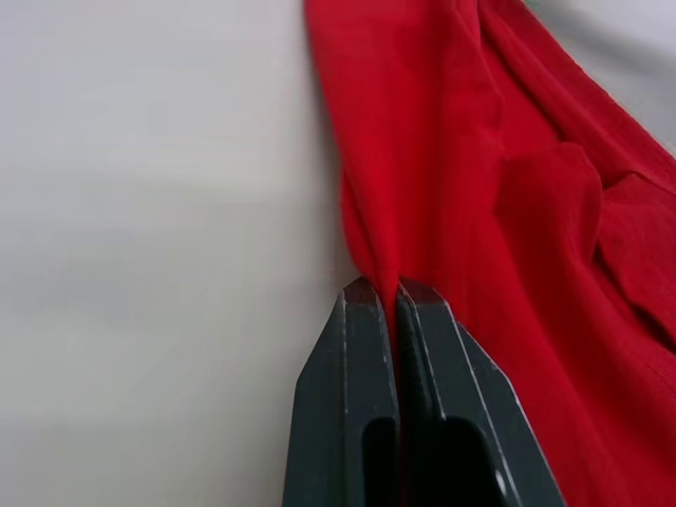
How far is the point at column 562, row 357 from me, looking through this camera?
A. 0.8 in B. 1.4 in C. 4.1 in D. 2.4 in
C. 4.1 in
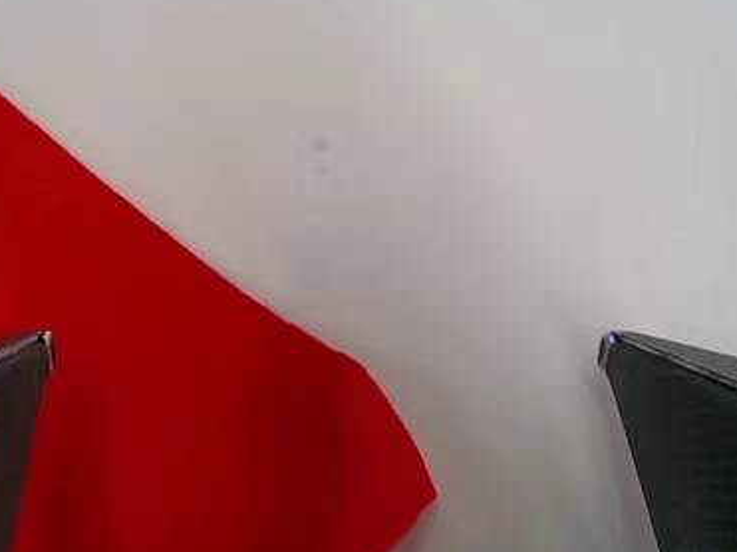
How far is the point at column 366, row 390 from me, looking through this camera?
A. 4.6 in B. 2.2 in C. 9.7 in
A. 4.6 in
